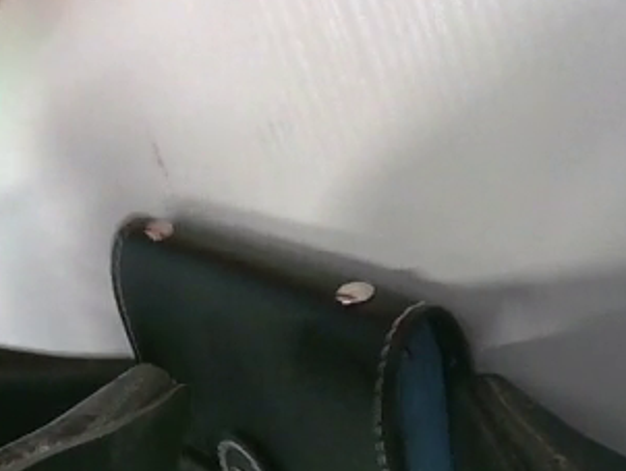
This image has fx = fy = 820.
### depth from camera for the surface at [75, 364]
Reply in plain English.
0.232 m from the camera.

### Report the depth value at the surface at [280, 69]. Reply in plain English.
0.161 m or so.

### Is the surface at [345, 191] at less than 0.4 m from the camera?
yes

### Please report the distance between the lens and the surface at [336, 366]. Reply in plain English.
It's roughly 0.149 m from the lens.

### Is the surface at [616, 11] located more distant from the camera compared to the surface at [409, 158]?
no

### Estimate the true distance between the surface at [220, 330] and the surface at [345, 191]. Reply in plain English.
Just about 0.044 m.

